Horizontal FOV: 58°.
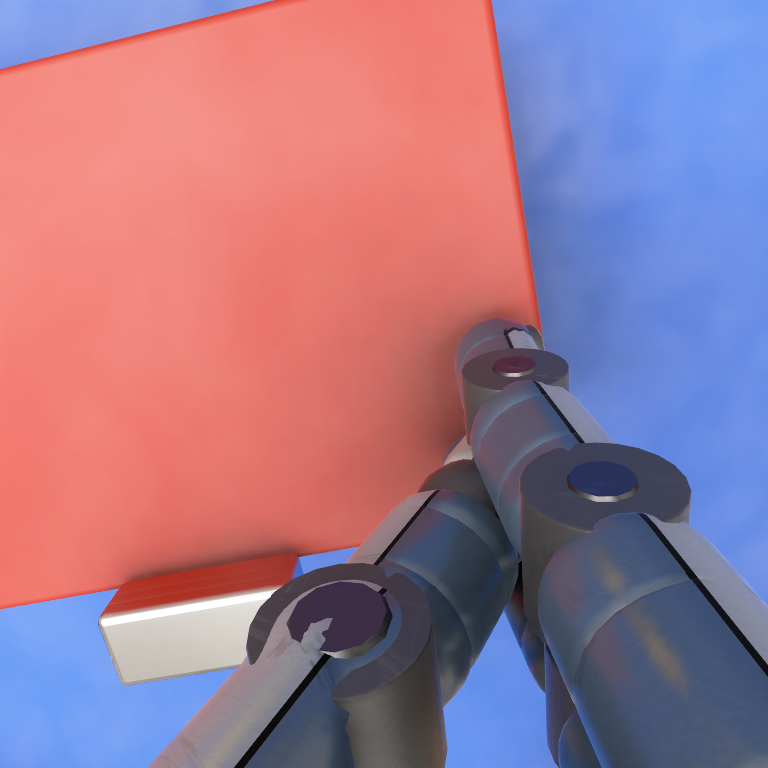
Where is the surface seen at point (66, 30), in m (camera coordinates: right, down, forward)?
(-0.085, -0.095, 0.186)

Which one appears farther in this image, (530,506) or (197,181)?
(197,181)

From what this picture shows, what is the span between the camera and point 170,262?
0.136 meters

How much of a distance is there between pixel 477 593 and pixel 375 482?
0.067 m

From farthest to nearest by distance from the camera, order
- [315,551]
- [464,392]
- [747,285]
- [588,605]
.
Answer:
[747,285] > [315,551] > [464,392] > [588,605]

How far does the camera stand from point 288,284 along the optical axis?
0.137 meters

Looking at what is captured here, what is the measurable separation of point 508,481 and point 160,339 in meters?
0.086

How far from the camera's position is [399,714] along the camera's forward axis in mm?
68

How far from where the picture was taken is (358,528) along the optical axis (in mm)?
152

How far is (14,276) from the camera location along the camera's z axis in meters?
0.138

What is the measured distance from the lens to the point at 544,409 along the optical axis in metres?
0.090

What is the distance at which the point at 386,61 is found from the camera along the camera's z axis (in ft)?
0.408

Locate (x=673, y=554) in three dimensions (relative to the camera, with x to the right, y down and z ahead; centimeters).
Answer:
(2.6, 1.5, 6.1)

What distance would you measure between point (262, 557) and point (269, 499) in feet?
0.048

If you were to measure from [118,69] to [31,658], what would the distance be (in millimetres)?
210

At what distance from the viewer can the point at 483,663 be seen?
0.240 metres

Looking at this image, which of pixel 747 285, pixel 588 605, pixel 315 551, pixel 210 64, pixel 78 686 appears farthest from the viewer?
pixel 78 686

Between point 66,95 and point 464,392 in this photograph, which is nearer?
point 464,392

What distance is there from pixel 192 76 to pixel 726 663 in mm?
123

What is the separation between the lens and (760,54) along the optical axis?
0.182m

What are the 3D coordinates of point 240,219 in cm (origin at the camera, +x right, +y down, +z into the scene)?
(-2.8, -3.2, 13.3)

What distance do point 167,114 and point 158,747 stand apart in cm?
22.8

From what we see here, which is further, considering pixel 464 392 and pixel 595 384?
pixel 595 384
